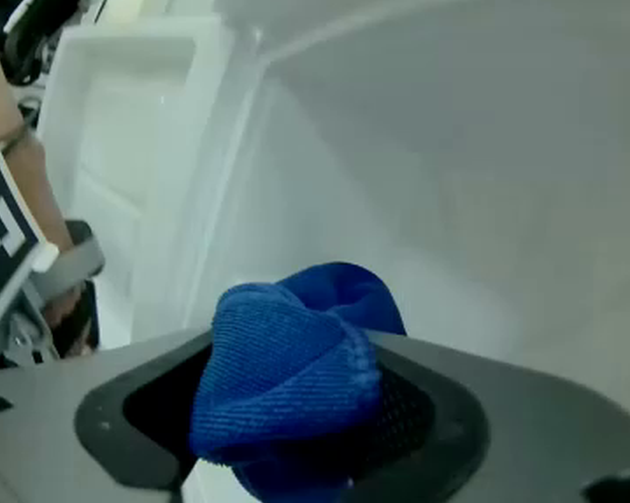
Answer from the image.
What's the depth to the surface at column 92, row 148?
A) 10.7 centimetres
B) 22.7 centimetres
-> B
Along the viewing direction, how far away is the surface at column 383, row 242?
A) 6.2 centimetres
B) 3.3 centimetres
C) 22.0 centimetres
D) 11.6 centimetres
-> C
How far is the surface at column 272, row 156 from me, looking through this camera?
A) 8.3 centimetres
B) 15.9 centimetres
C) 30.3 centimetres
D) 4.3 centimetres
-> B
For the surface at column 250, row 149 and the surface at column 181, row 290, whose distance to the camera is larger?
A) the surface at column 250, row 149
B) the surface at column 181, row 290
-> B
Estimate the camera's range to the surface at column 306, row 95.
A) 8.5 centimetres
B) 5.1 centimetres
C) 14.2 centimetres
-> C
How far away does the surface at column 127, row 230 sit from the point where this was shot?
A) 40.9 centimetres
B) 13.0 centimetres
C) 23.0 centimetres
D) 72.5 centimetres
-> C
